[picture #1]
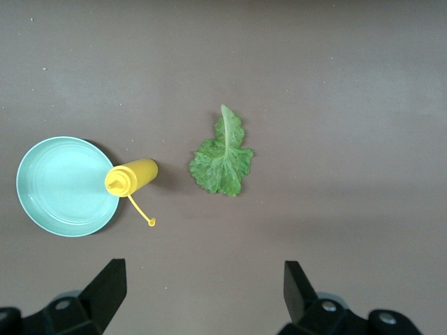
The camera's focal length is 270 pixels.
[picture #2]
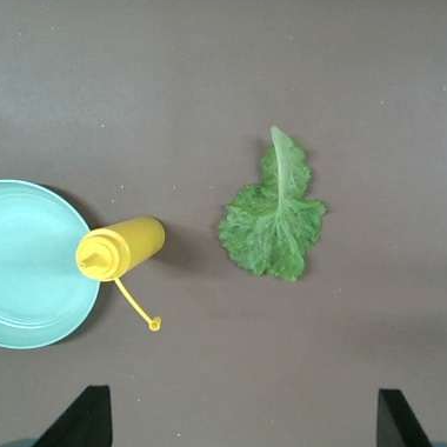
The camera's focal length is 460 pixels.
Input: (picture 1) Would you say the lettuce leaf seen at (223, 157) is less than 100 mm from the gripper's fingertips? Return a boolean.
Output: False
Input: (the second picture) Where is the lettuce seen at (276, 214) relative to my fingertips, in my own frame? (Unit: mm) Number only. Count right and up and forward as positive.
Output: [+11, +40, +360]
